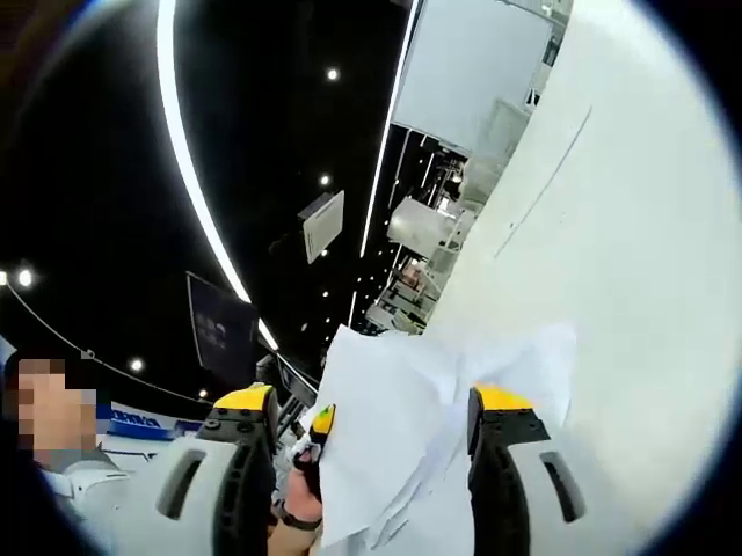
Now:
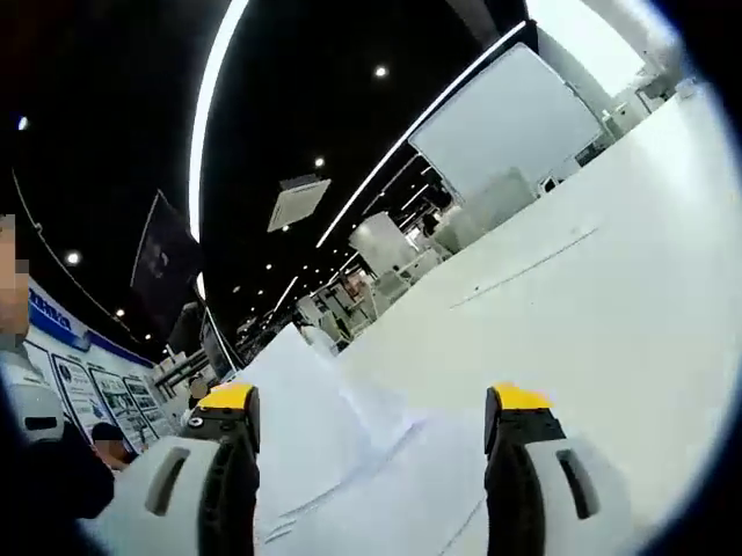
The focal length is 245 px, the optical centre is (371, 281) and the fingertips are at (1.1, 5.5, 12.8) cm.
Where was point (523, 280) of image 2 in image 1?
[545, 202]
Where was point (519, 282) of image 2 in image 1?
[542, 205]
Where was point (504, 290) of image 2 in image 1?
[532, 219]
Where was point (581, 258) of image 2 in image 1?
[584, 157]
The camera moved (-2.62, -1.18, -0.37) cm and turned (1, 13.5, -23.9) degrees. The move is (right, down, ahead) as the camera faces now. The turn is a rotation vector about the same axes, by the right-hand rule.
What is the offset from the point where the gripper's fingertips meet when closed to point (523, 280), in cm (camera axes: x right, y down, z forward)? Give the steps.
In image 1: (545, 202)
Lens distortion: too large to triangulate
Depth by eye ≈ 27.7 cm
Right of the camera ≈ 19.9 cm
Down from the camera ≈ 0.0 cm
Offset = (right, down, depth) - fingertips = (19.9, 0.0, 27.7) - (1.1, 5.5, 12.8) = (18.8, -5.5, 14.9) cm
If I closed now, would that point be between the fingertips? no
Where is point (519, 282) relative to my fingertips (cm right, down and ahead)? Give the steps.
In image 1: (542, 205)
Lens distortion: too large to triangulate
Depth by eye ≈ 28.3 cm
Right of the camera ≈ 19.7 cm
Down from the camera ≈ 0.1 cm
Offset = (right, down, depth) - fingertips = (19.7, 0.1, 28.3) - (1.1, 5.5, 12.8) = (18.6, -5.4, 15.5) cm
If I closed now, would that point be between the fingertips? no
